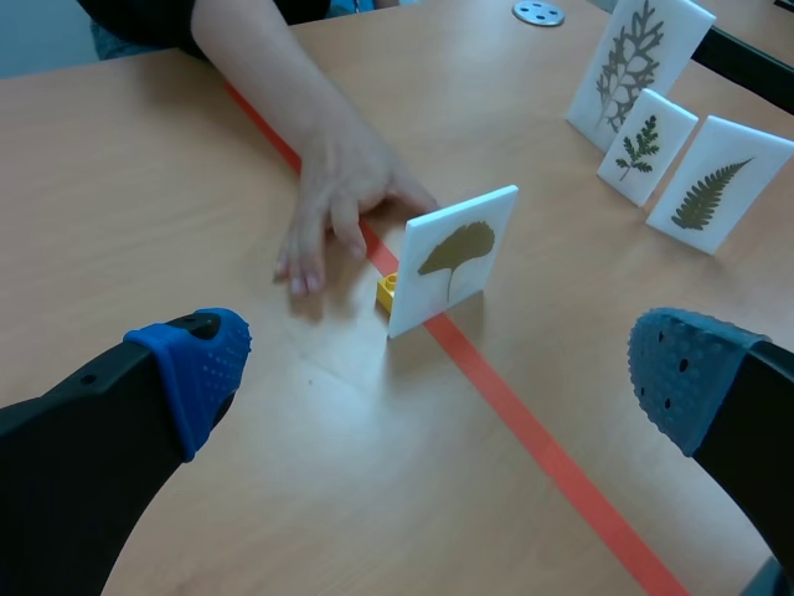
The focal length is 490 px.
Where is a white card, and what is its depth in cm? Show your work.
Location: (732, 160)
Endpoints: (687, 242), (754, 129)
Size in pixels = √((754 − 687)² + (242 − 129)²) = 131 px
Physical size ≈ 10.6 cm
Depth = focal length × physical size ÷ size in pixels = 490 × 10.6 ÷ 131 = 39.6 cm
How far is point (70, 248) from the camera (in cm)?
36.1
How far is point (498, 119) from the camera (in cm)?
52.4
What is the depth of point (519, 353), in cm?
34.7
